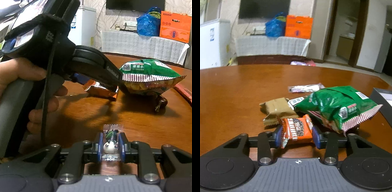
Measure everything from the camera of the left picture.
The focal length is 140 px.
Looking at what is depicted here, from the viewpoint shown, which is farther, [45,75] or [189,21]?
[189,21]

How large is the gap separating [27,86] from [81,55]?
65 mm

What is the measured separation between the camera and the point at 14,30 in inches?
4.71

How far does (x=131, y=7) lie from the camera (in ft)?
6.283

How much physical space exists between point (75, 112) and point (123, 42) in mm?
1857

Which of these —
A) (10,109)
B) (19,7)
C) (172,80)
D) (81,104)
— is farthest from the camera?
(19,7)

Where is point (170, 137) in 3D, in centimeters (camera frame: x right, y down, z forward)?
(10.9, 6.2, 18.7)

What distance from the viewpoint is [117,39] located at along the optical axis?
1.899 m

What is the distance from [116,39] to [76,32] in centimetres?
55.7

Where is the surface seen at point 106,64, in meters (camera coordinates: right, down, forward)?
(0.012, -0.036, 0.161)

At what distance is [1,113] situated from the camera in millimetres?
117

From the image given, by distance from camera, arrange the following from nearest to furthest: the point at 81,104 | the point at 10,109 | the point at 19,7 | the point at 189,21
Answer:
1. the point at 10,109
2. the point at 81,104
3. the point at 19,7
4. the point at 189,21

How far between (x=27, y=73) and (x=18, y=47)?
26mm

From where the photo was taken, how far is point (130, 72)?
0.762 feet

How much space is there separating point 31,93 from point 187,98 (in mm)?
311

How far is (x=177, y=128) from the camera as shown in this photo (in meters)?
0.203

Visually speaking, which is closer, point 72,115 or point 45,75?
point 45,75

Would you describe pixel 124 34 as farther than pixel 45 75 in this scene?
Yes

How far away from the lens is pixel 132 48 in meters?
1.880

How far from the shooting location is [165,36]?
64.23 inches

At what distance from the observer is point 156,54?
177.1cm

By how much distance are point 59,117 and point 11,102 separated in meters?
0.117

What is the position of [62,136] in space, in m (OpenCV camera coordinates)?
(-0.049, 0.057, 0.194)
